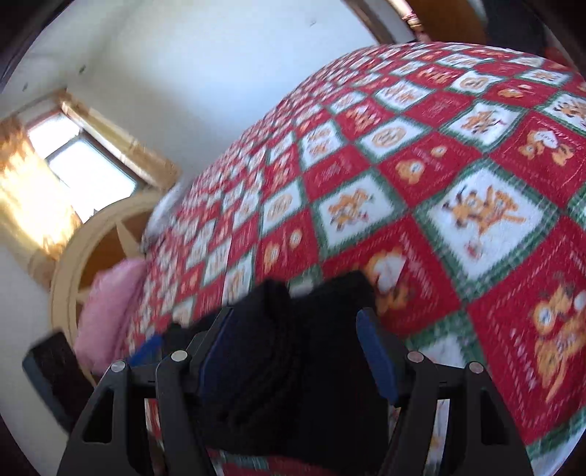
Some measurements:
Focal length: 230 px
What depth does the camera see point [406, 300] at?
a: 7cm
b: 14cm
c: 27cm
b: 14cm
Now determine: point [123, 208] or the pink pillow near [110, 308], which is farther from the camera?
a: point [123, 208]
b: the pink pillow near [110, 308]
a: point [123, 208]
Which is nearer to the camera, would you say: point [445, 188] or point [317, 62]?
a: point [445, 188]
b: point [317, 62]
a: point [445, 188]
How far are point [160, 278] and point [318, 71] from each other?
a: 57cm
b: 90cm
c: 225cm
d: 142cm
d: 142cm
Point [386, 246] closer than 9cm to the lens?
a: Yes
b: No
b: No
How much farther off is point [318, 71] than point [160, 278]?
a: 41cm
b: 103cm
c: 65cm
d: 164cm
a: 41cm
